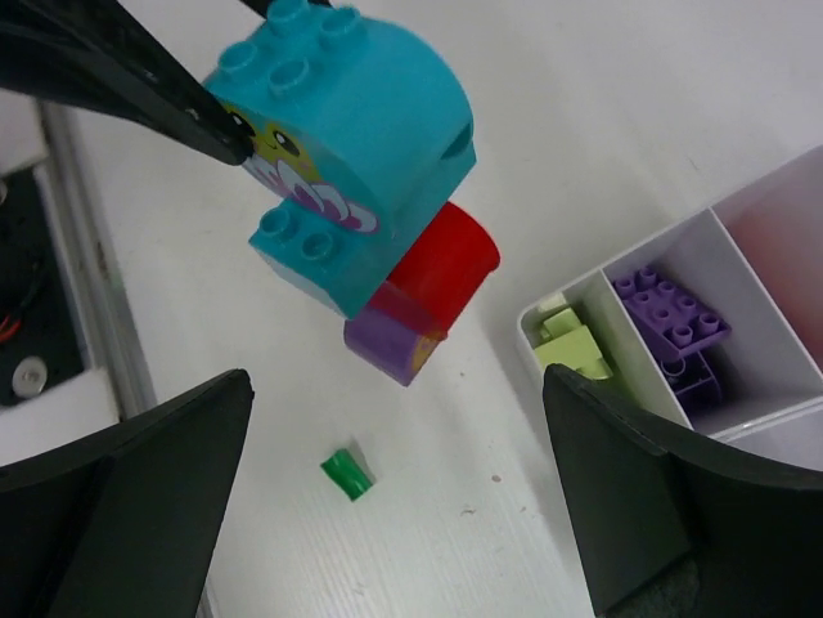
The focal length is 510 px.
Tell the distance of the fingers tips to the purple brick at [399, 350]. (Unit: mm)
18 mm.
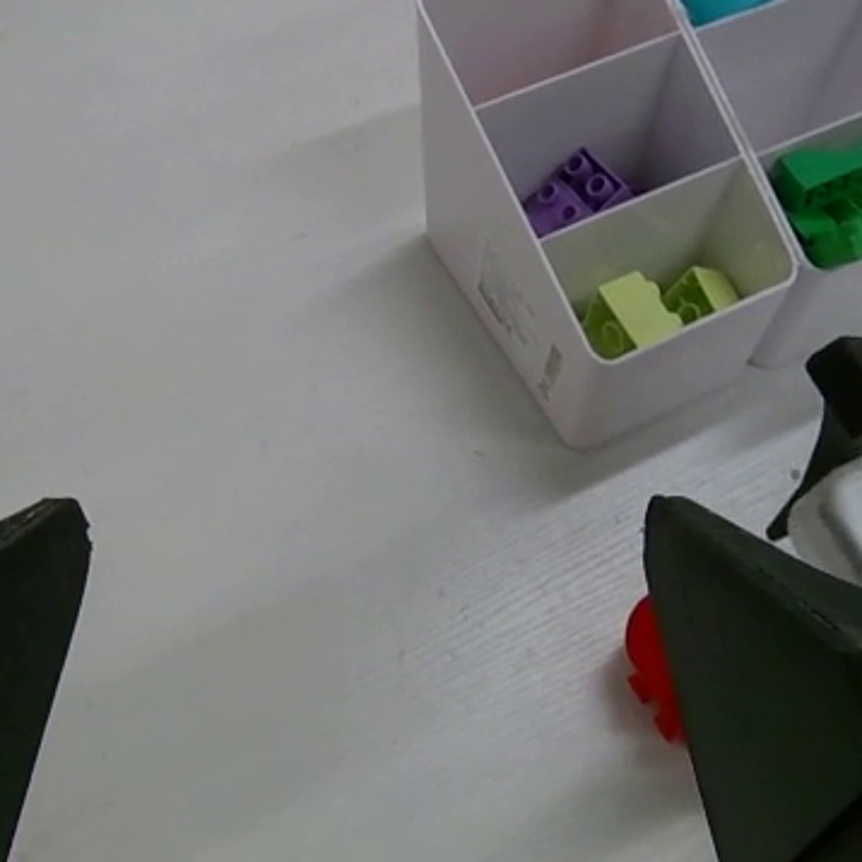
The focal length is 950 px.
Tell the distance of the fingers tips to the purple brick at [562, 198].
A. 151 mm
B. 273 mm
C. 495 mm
B
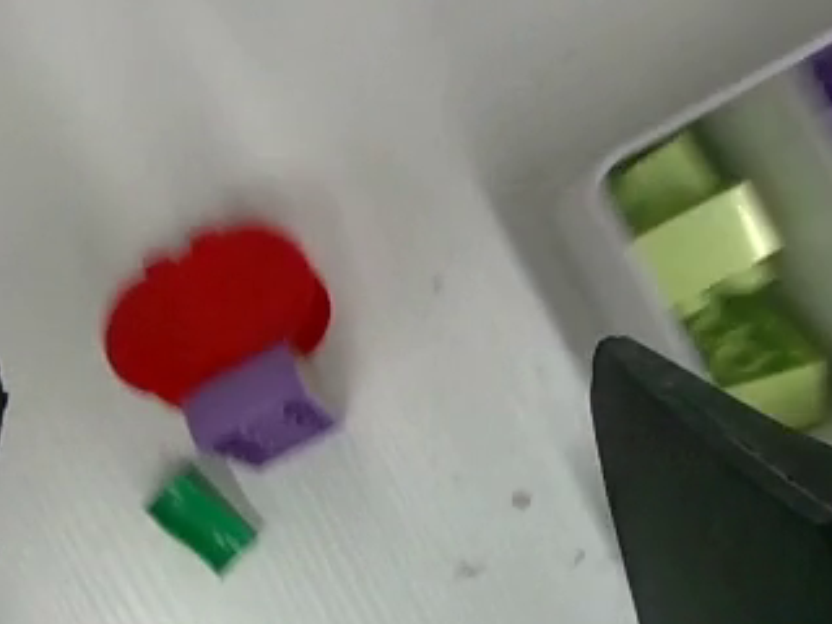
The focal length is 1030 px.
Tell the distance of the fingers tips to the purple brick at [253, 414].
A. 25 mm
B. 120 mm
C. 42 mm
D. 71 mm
B
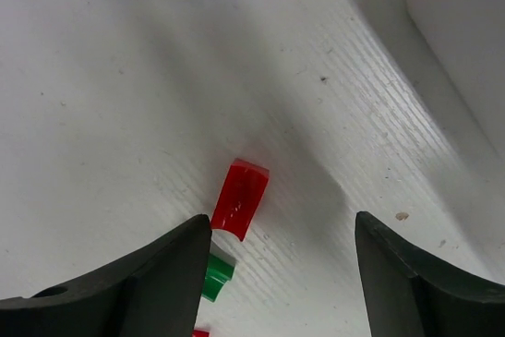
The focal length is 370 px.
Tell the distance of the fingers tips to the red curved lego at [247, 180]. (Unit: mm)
23 mm.
